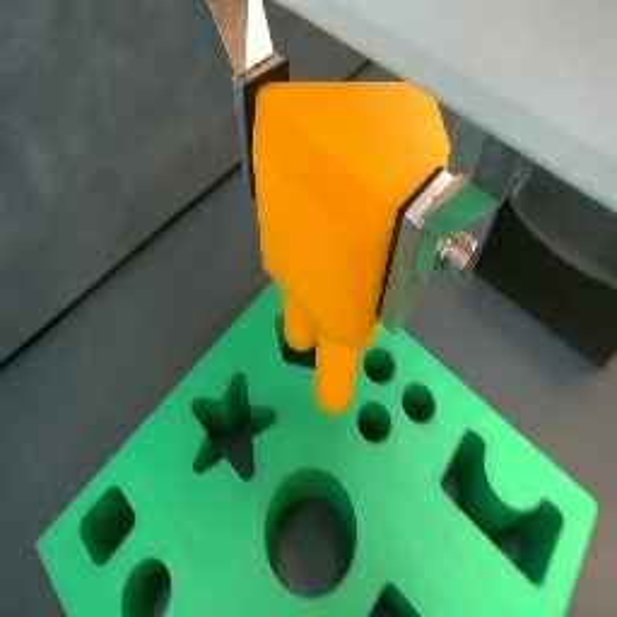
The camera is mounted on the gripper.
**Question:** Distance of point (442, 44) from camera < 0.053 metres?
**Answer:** No

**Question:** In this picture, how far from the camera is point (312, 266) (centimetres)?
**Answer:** 13.2

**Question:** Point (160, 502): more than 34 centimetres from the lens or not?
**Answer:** No

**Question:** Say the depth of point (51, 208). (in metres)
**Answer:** 0.327

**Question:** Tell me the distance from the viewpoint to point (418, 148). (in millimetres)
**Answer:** 124

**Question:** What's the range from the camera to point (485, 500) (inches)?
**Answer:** 9.1

